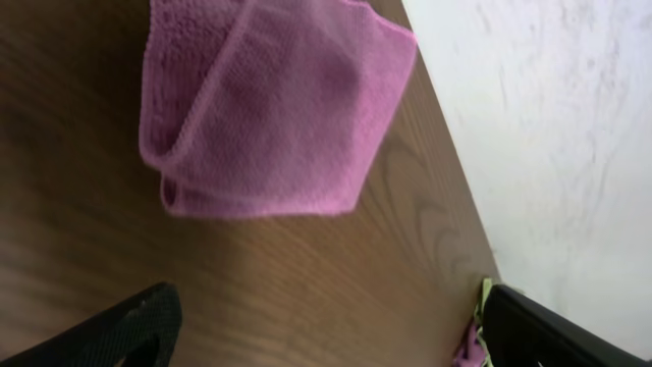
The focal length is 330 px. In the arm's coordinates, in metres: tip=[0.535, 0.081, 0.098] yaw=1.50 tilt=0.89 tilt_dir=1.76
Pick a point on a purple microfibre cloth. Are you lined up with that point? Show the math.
Purple microfibre cloth: pixel (277, 74)
Where the gripper would land if lowered straight down: (160, 217)
Error right in the image ≈ 0.030 m
Error up in the image ≈ 0.065 m
Image right, in the arm's axes = (cos(yaw), sin(yaw)) = (cos(1.50), sin(1.50)) = (0.071, 0.997)
Image up, in the arm's axes = (-sin(yaw), cos(yaw)) = (-0.997, 0.071)
Move = error right × image right + error up × image up = 0.030 × (0.071, 0.997) + 0.065 × (-0.997, 0.071) = (-0.063, 0.035) m
Target = tip + move = (0.535, 0.081) + (-0.063, 0.035) = (0.472, 0.116) m
Distance to move = √((-0.063)² + 0.035²) = 0.072 m
Lined up (within 0.02 m)? 0.072 ≥ 0.02, so no
